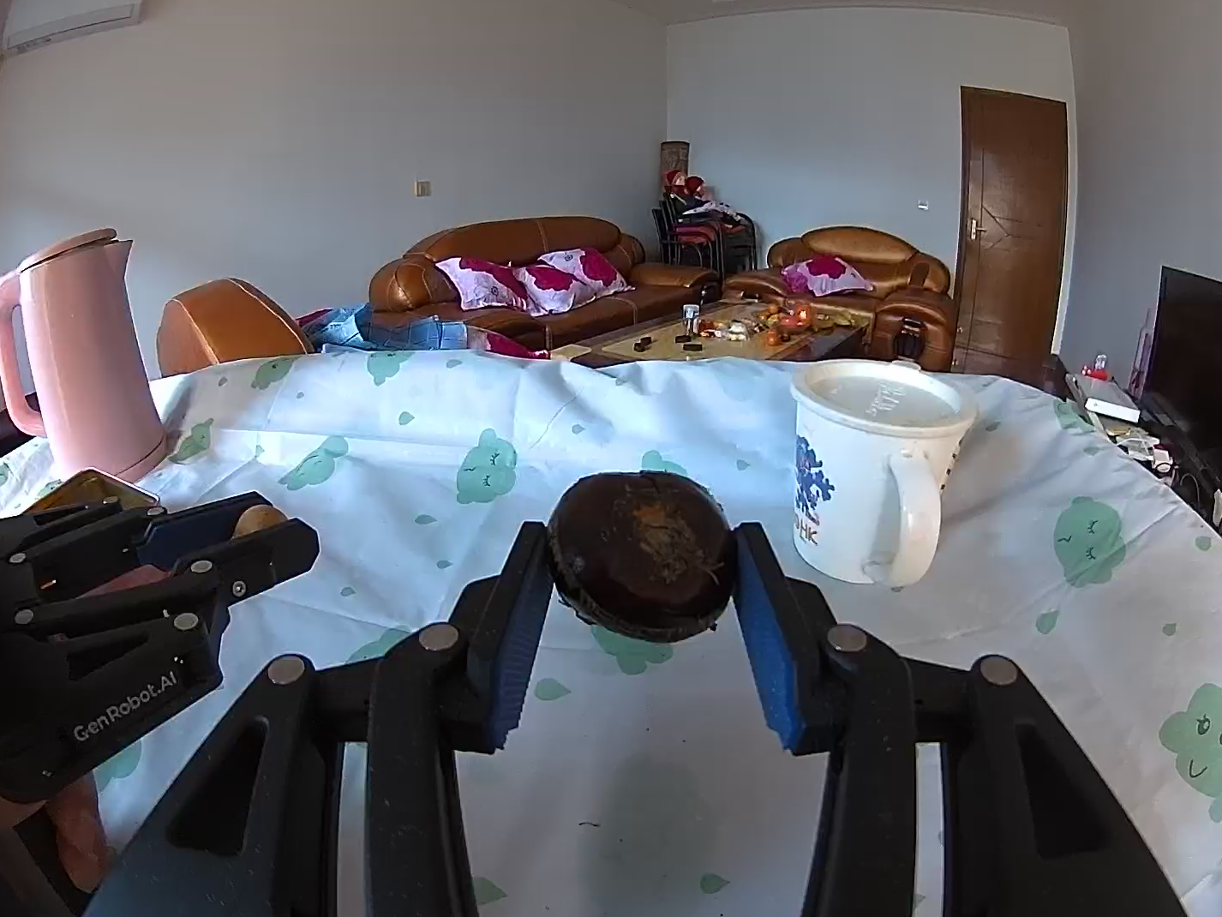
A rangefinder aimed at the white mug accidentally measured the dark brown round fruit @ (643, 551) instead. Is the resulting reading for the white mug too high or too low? too low
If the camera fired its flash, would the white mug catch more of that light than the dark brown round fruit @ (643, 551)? no
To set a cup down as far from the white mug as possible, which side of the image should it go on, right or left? left
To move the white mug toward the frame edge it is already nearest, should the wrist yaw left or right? left
